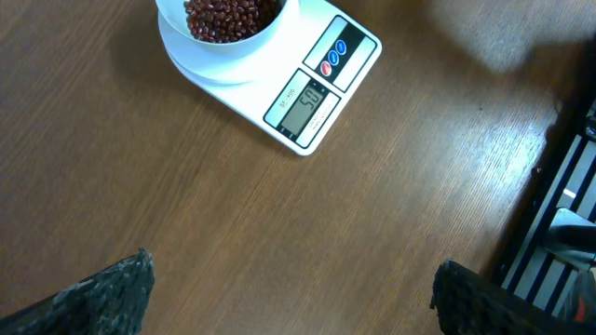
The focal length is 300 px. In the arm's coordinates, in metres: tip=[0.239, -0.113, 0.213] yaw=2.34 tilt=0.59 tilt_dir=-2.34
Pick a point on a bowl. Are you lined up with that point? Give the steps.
Bowl: pixel (240, 47)
Spot straight below the gripper: (302, 228)
Error right in the image ≈ -0.055 m
Error up in the image ≈ 0.162 m
Image right, in the arm's axes = (cos(yaw), sin(yaw)) = (cos(2.34), sin(2.34)) = (-0.696, 0.718)
Image up, in the arm's axes = (-sin(yaw), cos(yaw)) = (-0.718, -0.696)
Move = error right * image right + error up * image up = -0.055 * (-0.696, 0.718) + 0.162 * (-0.718, -0.696) = (-0.078, -0.152) m
New position = tip + move = (0.239, -0.113) + (-0.078, -0.152) = (0.161, -0.265) m
Distance to move = sqrt((-0.078)^2 + (-0.152)^2) = 0.171 m
Lined up (within 0.02 m)? 0.171 >= 0.02, so no
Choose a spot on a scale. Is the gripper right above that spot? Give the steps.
Scale: pixel (286, 85)
Spot straight below the gripper: (302, 228)
Error right in the image ≈ -0.018 m
Error up in the image ≈ 0.147 m
Image right, in the arm's axes = (cos(yaw), sin(yaw)) = (cos(2.34), sin(2.34)) = (-0.696, 0.718)
Image up, in the arm's axes = (-sin(yaw), cos(yaw)) = (-0.718, -0.696)
Move = error right * image right + error up * image up = -0.018 * (-0.696, 0.718) + 0.147 * (-0.718, -0.696) = (-0.093, -0.115) m
New position = tip + move = (0.239, -0.113) + (-0.093, -0.115) = (0.146, -0.228) m
Distance to move = sqrt((-0.093)^2 + (-0.115)^2) = 0.148 m
Lined up (within 0.02 m)? 0.148 >= 0.02, so no
